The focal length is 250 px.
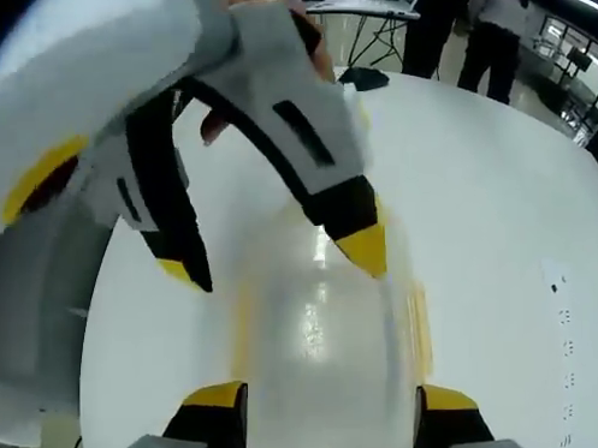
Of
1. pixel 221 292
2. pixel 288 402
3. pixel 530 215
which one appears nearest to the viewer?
pixel 288 402

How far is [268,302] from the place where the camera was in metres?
0.214

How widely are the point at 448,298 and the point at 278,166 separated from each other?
0.679ft

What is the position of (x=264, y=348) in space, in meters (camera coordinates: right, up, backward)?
(-0.031, -0.103, -0.191)

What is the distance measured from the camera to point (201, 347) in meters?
0.195

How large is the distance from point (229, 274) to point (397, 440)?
0.213 meters

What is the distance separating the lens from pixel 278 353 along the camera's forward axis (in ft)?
0.618

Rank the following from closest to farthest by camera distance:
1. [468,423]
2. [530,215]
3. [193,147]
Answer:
[468,423] → [530,215] → [193,147]

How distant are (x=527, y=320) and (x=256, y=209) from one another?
324 millimetres

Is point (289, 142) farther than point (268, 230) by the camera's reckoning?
No

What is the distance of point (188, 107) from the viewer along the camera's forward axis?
0.446 m

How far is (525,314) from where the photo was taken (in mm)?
176

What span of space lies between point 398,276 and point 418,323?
0.156ft

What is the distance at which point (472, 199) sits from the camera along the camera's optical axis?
262 mm

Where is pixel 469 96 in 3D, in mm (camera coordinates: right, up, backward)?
(377, 318, -436)

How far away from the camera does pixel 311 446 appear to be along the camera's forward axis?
14.1cm

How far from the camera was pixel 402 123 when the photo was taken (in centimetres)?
35.3

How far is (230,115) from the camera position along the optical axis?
0.227 ft

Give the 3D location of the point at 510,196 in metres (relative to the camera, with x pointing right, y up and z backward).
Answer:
(0.294, 0.053, -0.265)

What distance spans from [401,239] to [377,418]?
0.170 m

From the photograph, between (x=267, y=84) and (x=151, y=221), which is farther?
(x=151, y=221)

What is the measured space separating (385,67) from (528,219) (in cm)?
183.5

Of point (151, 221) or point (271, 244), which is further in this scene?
point (271, 244)
